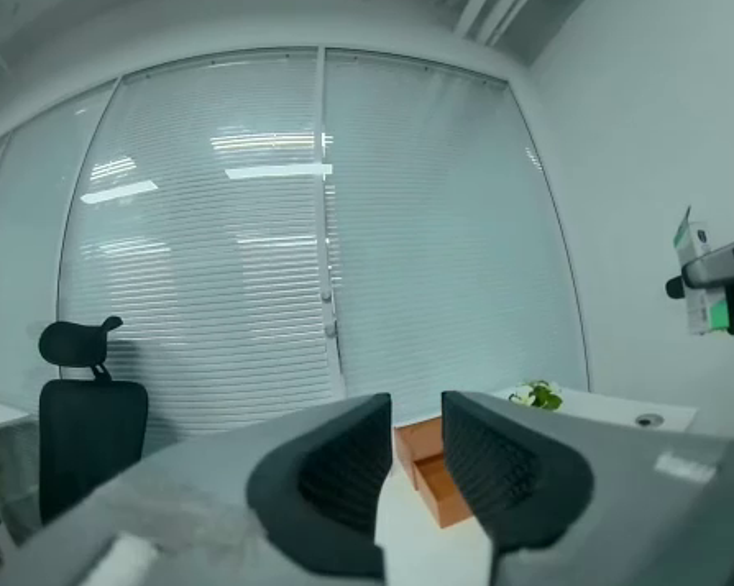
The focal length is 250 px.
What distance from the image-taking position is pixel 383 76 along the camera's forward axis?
0.876 m

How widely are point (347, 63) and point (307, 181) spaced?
0.668 meters

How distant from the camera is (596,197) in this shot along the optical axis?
80.2 cm

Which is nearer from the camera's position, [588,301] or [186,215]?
[186,215]

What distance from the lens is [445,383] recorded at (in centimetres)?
80.7

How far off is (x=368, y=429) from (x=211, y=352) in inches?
31.25

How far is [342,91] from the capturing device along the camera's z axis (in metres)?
0.841

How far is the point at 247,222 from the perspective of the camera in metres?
0.753

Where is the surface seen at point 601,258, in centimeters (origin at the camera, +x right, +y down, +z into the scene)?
(105.6, -13.0, 82.0)

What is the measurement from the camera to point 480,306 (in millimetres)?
849

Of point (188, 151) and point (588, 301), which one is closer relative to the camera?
point (188, 151)

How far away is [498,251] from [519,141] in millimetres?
655

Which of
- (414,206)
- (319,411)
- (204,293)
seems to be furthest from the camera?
(414,206)

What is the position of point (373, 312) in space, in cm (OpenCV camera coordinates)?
(2.0, 6.3, 79.4)

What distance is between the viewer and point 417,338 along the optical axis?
80.6 cm

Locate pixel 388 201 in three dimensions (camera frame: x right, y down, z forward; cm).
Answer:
(7.1, -32.4, 83.0)

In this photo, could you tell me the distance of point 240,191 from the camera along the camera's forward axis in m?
0.756

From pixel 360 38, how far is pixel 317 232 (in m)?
1.071

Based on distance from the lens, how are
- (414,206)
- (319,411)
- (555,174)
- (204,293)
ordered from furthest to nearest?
(555,174), (414,206), (204,293), (319,411)

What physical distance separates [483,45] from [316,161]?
142.1cm

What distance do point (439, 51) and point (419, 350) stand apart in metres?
1.508

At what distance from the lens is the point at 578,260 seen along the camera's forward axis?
93.4 centimetres

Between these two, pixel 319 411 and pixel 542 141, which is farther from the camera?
pixel 542 141
